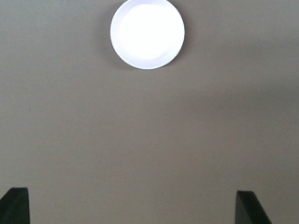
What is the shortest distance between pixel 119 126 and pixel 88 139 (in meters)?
0.061

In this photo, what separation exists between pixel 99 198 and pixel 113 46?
0.287m

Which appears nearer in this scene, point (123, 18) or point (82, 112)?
point (123, 18)

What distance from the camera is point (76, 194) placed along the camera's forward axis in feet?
2.230

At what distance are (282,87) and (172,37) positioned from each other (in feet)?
0.715

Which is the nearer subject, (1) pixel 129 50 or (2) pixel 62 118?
(1) pixel 129 50

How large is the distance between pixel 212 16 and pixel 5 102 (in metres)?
0.398

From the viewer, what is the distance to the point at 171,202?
68.3cm

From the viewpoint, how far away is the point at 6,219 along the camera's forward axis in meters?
0.135

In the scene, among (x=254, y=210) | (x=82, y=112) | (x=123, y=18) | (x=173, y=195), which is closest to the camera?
(x=254, y=210)

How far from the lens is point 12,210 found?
0.140m

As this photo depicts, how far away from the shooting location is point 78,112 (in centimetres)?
63.8

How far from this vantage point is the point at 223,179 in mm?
670

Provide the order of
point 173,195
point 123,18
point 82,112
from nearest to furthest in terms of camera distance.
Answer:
point 123,18 → point 82,112 → point 173,195

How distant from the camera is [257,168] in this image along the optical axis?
2.178 feet

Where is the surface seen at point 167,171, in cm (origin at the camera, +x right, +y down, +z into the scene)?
(3.3, 10.8, 66.6)

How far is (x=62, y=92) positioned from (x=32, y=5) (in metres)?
0.157

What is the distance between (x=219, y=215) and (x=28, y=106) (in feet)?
1.349

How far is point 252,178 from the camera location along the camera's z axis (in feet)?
2.196

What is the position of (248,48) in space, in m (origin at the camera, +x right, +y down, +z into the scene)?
(0.174, -0.112, 0.606)

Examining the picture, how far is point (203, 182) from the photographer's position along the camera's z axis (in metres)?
0.672

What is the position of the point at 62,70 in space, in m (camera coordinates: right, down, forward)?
(-0.153, -0.074, 0.618)

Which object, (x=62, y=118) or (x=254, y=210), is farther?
(x=62, y=118)
